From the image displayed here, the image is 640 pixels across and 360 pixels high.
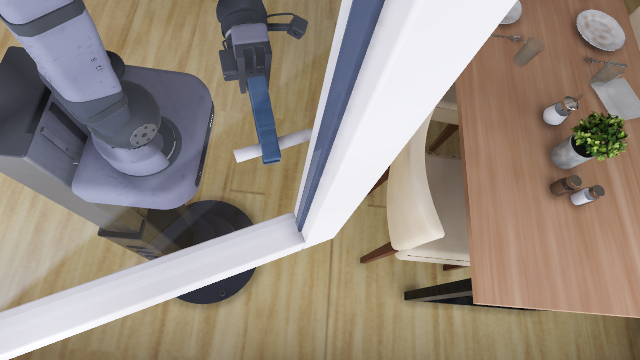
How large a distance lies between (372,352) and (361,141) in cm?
157.8

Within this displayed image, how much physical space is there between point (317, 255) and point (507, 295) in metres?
0.923

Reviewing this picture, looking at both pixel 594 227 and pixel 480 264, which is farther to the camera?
pixel 594 227

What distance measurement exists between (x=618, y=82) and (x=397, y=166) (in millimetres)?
944

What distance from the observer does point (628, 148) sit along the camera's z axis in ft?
4.214

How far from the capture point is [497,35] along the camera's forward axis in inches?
55.04

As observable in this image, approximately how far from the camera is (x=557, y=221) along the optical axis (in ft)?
3.744

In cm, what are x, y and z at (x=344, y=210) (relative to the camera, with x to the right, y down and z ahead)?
(3.8, 4.8, 56.4)

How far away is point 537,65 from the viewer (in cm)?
137.2

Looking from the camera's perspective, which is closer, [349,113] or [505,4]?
[505,4]

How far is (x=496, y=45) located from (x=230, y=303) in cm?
155.3

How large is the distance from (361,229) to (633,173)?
109.6 cm

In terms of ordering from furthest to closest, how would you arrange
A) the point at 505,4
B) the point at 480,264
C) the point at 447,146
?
the point at 447,146
the point at 480,264
the point at 505,4

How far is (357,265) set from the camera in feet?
5.847

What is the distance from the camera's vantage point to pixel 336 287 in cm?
173.1

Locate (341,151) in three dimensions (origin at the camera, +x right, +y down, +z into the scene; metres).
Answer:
(0.021, -0.027, 0.345)

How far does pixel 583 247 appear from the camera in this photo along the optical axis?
1.120 meters

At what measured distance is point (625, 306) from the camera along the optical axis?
3.504ft

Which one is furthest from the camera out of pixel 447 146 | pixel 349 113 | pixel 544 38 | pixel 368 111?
pixel 447 146

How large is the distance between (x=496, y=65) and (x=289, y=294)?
130.1 centimetres

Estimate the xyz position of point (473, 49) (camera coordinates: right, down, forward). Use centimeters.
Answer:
(10.2, -8.6, 23.9)

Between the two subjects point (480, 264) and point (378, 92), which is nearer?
point (378, 92)

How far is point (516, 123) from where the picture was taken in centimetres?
126.0
